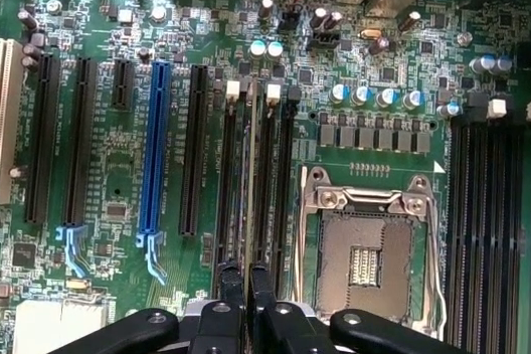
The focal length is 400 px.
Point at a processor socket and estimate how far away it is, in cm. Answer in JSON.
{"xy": [363, 252], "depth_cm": 20.9}
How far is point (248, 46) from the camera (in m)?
0.217
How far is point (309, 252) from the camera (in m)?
0.209
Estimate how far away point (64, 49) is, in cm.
21.6
